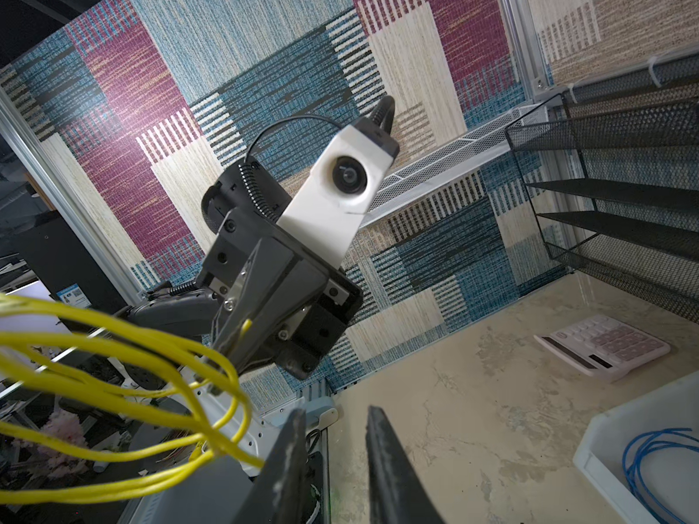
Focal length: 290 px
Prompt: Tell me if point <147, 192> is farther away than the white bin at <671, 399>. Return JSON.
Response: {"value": true}

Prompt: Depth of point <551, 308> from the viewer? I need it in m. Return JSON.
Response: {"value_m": 0.677}

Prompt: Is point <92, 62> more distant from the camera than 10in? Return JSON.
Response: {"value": true}

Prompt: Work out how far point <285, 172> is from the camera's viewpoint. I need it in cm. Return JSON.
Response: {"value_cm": 67.4}

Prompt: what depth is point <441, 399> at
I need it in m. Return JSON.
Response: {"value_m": 0.604}

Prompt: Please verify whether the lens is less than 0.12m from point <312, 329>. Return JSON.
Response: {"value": false}

